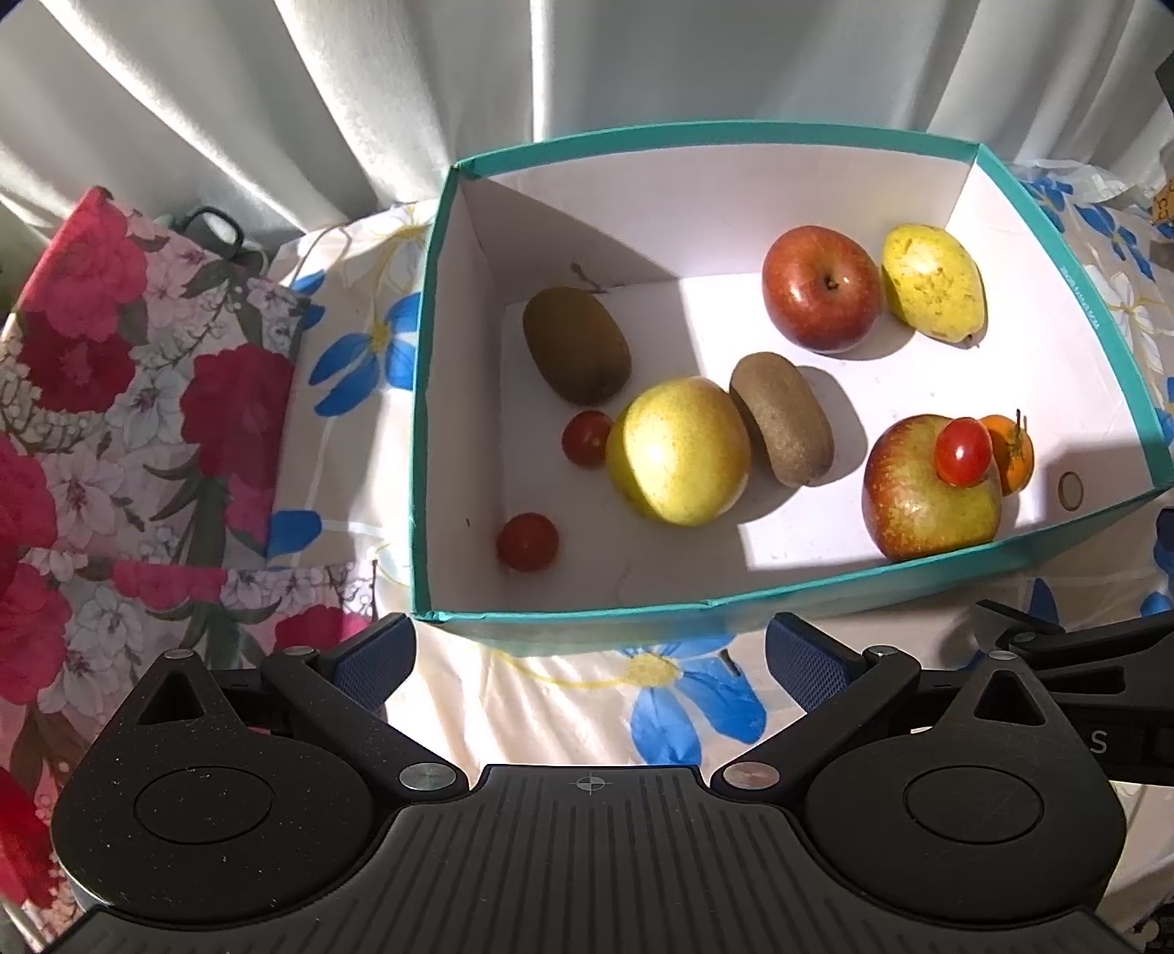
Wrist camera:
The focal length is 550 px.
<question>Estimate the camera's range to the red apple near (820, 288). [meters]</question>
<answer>0.238 m</answer>
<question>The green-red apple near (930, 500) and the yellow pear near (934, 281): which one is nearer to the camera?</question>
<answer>the green-red apple</answer>
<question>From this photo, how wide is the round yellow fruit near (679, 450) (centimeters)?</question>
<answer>5.8 cm</answer>
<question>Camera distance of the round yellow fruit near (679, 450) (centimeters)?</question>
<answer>21.0 cm</answer>
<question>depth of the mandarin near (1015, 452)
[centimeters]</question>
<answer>20.5 cm</answer>
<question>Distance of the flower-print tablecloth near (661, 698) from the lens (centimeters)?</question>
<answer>22.3 cm</answer>
